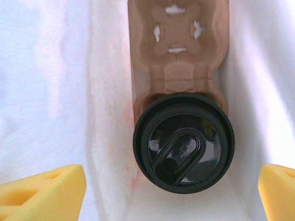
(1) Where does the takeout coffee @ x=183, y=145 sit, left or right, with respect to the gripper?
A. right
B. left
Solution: A
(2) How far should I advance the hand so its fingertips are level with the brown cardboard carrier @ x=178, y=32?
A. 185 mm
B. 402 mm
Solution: A
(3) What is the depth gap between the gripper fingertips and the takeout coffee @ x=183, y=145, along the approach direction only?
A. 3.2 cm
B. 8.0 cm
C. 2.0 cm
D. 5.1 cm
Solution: B
